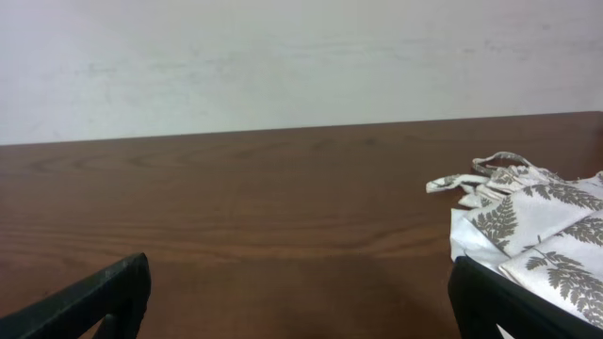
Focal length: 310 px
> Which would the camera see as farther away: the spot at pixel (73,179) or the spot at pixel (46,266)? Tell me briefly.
Probably the spot at pixel (73,179).
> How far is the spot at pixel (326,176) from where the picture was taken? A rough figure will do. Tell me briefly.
460 millimetres, roughly.
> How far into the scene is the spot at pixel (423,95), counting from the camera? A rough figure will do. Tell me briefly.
It's about 586 millimetres away.
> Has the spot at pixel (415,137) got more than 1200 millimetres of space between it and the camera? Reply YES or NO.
NO
